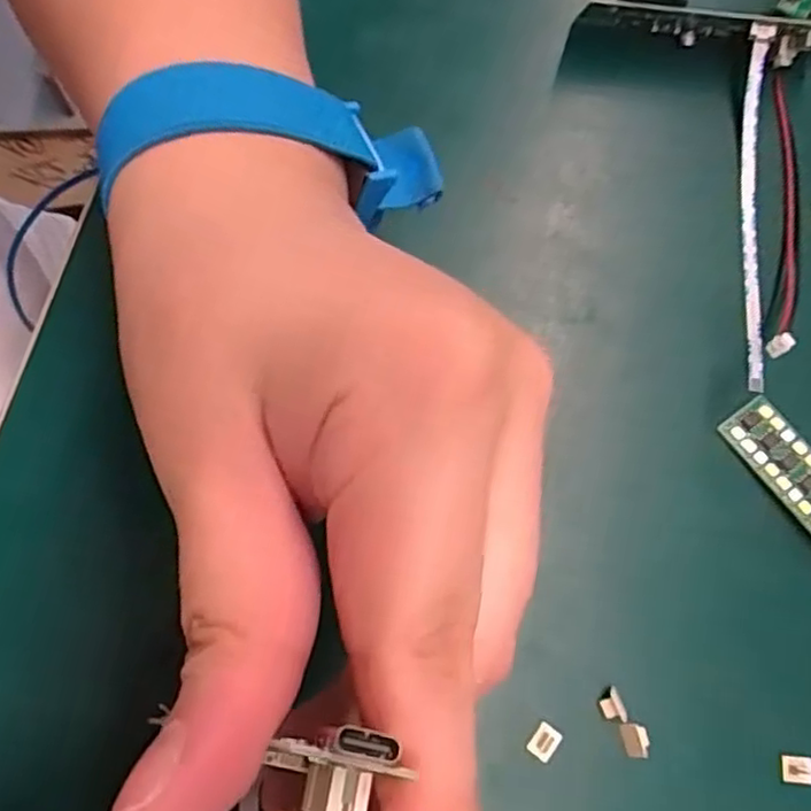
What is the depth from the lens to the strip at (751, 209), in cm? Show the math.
Edge pixels: (757, 30), (749, 392)
True size across the view ≈ 11.5 cm
Size in pixels = √((757 − 749)² + (392 − 30)²) = 362 px
Focal length ≈ 730 px
Depth = focal length × true size ÷ size in pixels = 730 × 11.5 ÷ 362 = 23.2 cm
